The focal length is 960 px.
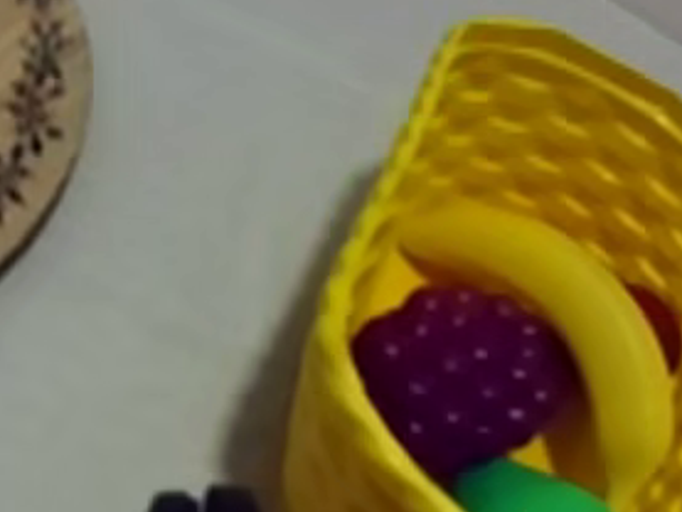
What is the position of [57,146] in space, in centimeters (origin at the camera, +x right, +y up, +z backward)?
(-10.5, 4.2, -34.6)

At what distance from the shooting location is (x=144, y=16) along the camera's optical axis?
0.42 meters

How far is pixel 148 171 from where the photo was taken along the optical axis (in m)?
0.38

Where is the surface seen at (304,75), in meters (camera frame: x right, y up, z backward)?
(-0.016, 0.084, -0.438)

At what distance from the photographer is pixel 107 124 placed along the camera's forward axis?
38.1 centimetres

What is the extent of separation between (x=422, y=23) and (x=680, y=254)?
0.19 meters

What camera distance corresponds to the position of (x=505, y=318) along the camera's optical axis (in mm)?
331

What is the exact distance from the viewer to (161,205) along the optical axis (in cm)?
36.7

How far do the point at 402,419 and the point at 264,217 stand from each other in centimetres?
11.0

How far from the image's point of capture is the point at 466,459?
0.32 metres

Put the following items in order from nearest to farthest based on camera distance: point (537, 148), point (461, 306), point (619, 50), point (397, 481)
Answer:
point (397, 481) < point (461, 306) < point (537, 148) < point (619, 50)

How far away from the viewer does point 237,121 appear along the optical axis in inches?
16.03

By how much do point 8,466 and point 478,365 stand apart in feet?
0.52

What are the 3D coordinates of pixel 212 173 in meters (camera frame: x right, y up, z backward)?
(-0.052, 0.034, -0.386)

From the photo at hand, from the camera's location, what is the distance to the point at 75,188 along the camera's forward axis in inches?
14.06

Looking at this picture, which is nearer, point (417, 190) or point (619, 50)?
point (417, 190)

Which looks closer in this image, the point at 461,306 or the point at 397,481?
the point at 397,481

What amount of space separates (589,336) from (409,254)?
86mm

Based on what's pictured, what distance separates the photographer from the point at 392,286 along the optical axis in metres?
0.38

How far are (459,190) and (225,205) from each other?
100 millimetres

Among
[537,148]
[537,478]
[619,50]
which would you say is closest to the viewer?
[537,478]

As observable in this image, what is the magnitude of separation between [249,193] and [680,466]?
20.3cm

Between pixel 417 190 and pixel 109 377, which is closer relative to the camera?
pixel 109 377
